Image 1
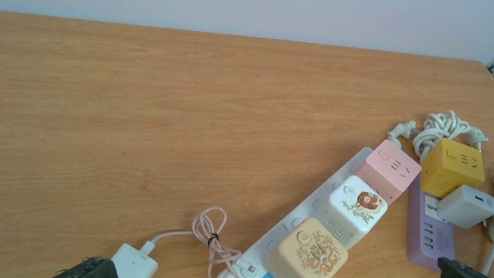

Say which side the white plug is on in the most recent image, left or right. right
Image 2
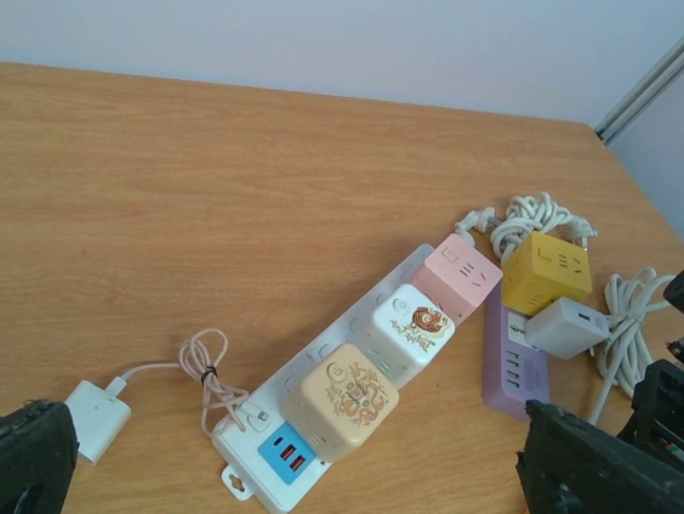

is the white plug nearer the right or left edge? right
